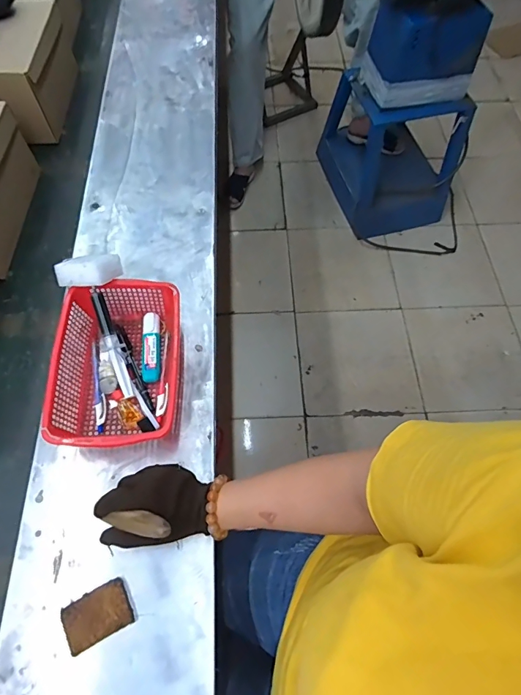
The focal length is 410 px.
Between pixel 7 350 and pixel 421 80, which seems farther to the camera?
pixel 421 80

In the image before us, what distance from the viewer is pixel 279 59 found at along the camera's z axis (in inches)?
88.08

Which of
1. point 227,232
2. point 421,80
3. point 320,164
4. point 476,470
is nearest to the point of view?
point 476,470

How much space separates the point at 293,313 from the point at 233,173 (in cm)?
68.4

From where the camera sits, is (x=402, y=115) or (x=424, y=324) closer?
(x=402, y=115)

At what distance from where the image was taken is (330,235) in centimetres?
168.8

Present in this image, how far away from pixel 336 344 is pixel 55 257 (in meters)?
0.995

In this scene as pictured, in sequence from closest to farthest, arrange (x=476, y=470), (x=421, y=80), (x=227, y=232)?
(x=476, y=470)
(x=421, y=80)
(x=227, y=232)

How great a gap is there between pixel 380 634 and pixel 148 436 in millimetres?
322

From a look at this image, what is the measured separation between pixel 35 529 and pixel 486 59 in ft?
9.255

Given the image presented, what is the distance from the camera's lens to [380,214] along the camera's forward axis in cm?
168.0

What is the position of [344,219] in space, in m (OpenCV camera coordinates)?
(0.351, -0.535, 1.711)

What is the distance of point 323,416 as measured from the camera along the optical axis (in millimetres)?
1347

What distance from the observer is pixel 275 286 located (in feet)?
5.208

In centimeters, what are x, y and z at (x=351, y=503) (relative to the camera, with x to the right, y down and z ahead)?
(8.6, 14.8, 38.7)

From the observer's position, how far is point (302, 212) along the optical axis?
5.640 feet

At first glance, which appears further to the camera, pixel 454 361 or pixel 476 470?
pixel 454 361

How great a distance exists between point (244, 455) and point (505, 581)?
1127 mm

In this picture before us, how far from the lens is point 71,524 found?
19.28 inches

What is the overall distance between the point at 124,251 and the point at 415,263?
1317mm

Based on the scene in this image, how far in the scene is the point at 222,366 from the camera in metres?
1.380

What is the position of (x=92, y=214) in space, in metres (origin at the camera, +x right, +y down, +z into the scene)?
(-0.288, -0.228, 0.700)

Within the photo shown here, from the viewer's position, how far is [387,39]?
3.982 ft
